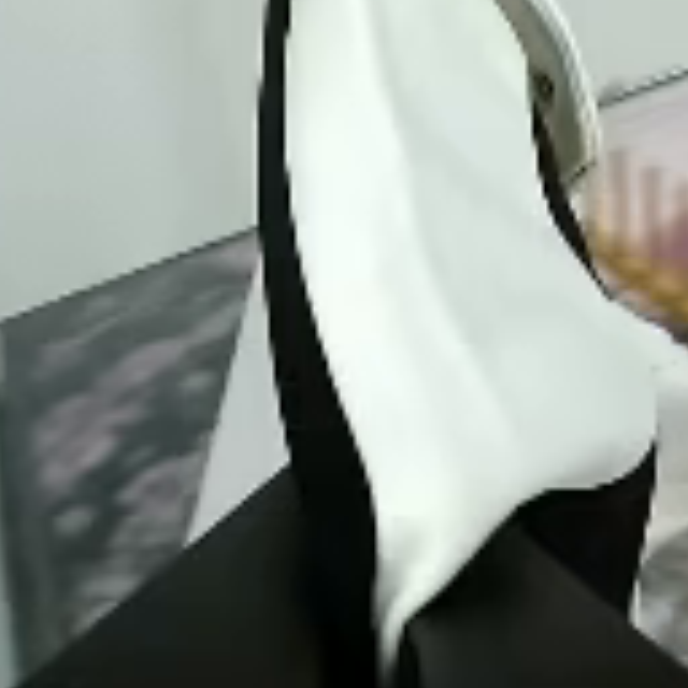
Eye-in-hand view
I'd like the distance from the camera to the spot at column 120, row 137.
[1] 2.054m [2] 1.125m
2
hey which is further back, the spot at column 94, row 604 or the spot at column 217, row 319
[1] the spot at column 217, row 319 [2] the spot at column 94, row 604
1
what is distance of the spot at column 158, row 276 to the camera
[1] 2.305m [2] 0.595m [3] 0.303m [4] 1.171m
4
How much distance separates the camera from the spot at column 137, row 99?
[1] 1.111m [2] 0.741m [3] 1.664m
1
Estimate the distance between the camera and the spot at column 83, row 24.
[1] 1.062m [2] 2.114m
1
